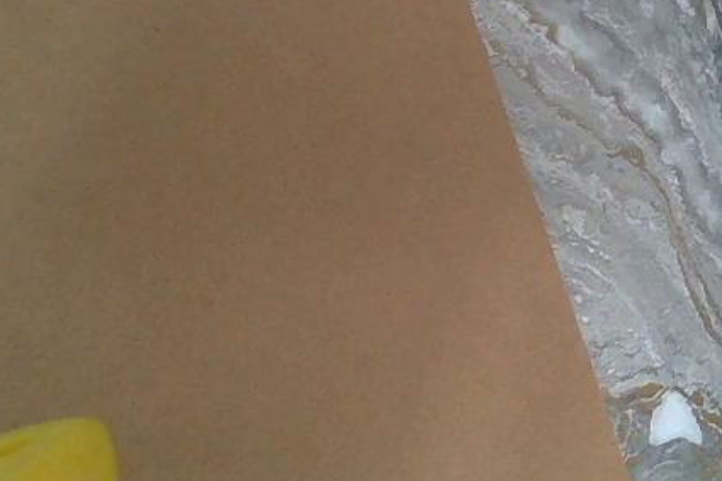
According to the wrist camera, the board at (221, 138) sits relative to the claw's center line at 0.009 m up.
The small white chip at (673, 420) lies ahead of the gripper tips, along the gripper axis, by 0.102 m.
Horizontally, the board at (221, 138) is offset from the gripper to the left.
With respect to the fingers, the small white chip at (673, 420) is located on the right.
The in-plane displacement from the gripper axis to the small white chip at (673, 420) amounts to 0.078 m right and 0.089 m down.
